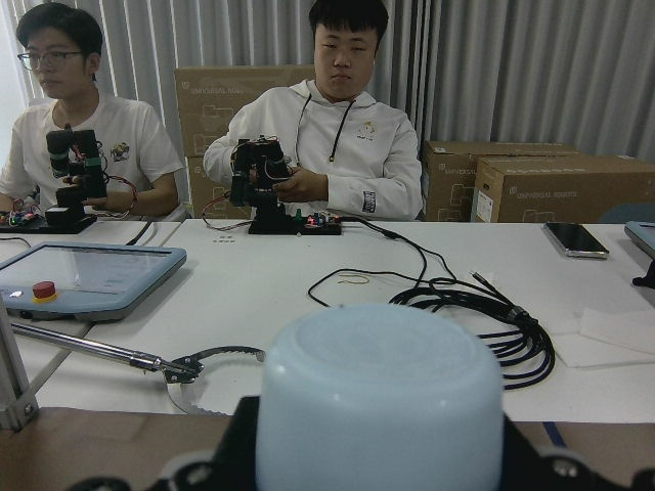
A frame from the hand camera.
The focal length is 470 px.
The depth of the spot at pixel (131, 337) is 0.66 metres.
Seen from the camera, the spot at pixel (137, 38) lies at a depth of 2.95 metres.
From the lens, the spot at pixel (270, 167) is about 1.11 metres away.
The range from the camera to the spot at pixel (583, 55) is 3.01 metres.
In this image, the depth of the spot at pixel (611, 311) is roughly 0.72 metres.
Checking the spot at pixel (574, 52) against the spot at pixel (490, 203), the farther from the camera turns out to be the spot at pixel (574, 52).
